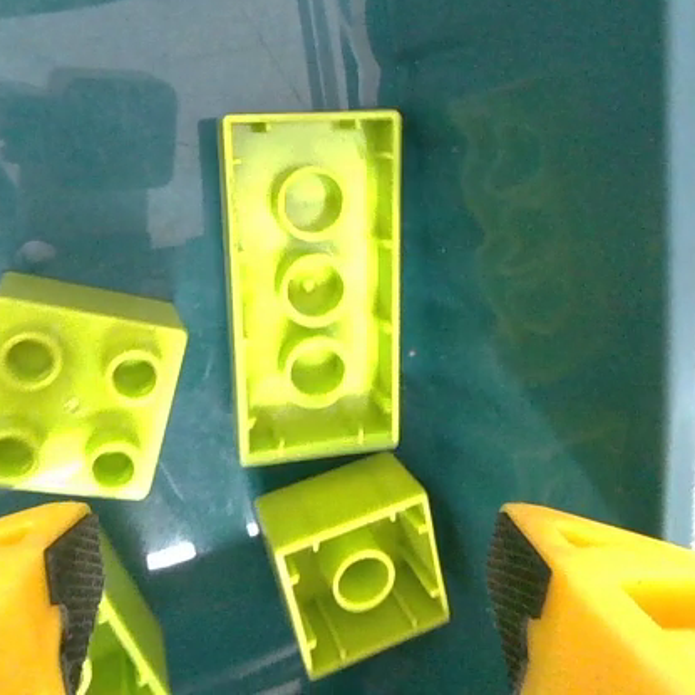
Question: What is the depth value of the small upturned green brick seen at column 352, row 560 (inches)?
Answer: 5.0

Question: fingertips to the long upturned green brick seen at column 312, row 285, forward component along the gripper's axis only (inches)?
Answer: 1.7

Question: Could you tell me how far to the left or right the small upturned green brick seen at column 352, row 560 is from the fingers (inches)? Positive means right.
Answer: 0.4

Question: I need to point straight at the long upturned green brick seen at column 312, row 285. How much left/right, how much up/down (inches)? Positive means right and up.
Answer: [0.1, 0.7]

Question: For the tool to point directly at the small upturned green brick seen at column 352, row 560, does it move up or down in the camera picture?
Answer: down

